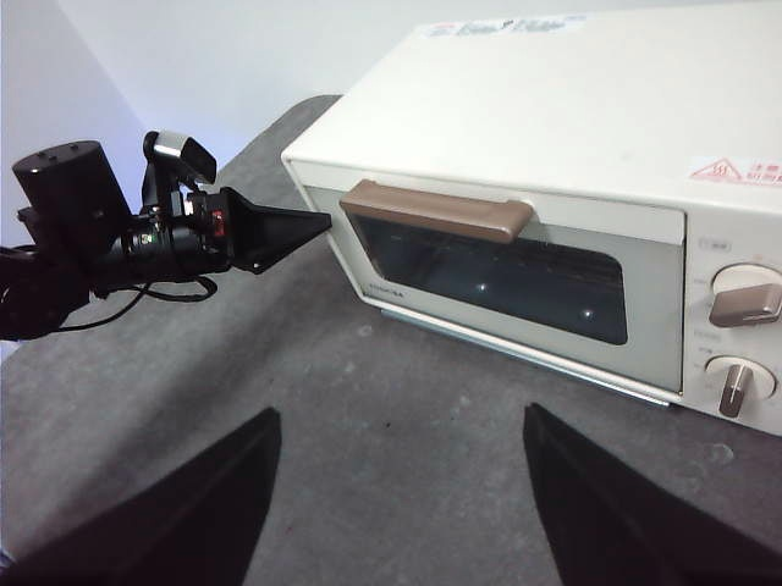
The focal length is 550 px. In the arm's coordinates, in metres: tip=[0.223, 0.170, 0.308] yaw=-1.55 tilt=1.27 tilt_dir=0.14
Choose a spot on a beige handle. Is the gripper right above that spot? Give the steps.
Beige handle: at (477, 219)
Spot straight below the gripper: below the image
Gap right in the image ≈ 0.015 m
Gap up in the image ≈ 0.198 m
Image right, in the arm's axes = (cos(yaw), sin(yaw)) = (cos(-1.55), sin(-1.55)) = (0.021, -1.000)
Image up, in the arm's axes = (-sin(yaw), cos(yaw)) = (1.000, 0.021)
Move = gap right * image right + gap up * image up = 0.015 * (0.021, -1.000) + 0.198 * (1.000, 0.021) = (0.198, -0.011) m
New position = tip + move = (0.223, 0.170) + (0.198, -0.011) = (0.421, 0.159) m
Length of the move = sqrt(0.198^2 + (-0.011)^2) = 0.198 m
Lined up (within 0.02 m)? 0.198 >= 0.02, so no
